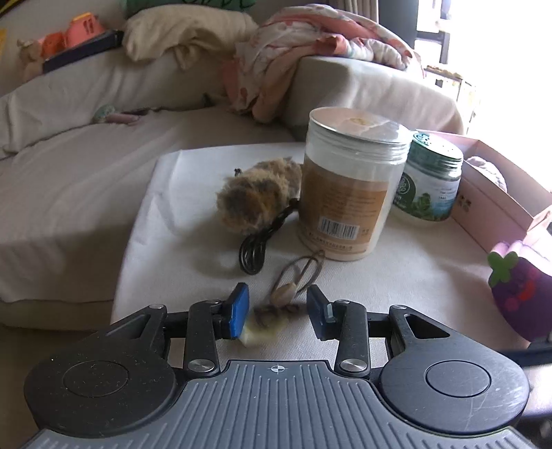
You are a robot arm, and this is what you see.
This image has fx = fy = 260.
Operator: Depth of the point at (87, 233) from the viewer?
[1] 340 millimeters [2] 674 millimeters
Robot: 1
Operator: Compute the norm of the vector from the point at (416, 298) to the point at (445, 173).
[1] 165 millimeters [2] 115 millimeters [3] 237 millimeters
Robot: 2
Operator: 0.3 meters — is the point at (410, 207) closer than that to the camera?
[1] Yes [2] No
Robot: 1
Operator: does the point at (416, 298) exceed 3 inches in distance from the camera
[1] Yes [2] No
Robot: 1
